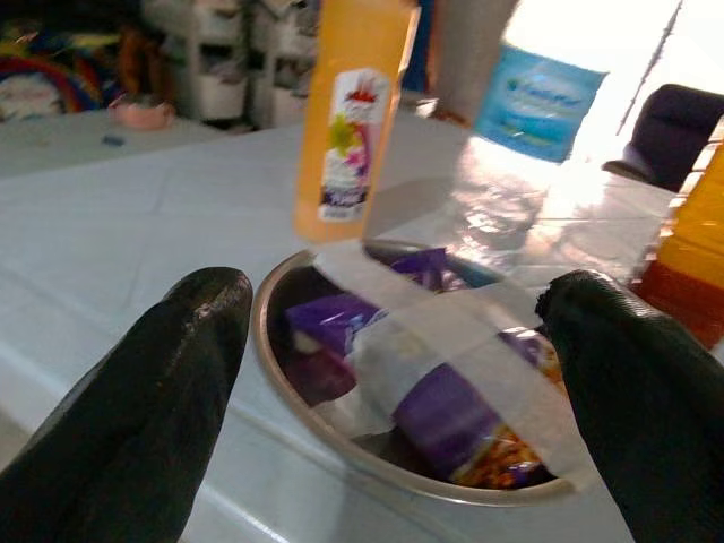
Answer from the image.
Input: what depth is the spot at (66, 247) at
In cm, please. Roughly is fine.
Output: Depth: 25 cm.
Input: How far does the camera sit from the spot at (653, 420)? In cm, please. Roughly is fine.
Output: 7 cm from the camera.
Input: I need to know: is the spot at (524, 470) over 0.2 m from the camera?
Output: No.
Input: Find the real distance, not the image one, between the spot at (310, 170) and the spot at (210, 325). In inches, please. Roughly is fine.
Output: Just about 8 in.
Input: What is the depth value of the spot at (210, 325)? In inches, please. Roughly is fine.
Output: Roughly 3 in.
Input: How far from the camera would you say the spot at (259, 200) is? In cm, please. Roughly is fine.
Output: It's about 35 cm away.
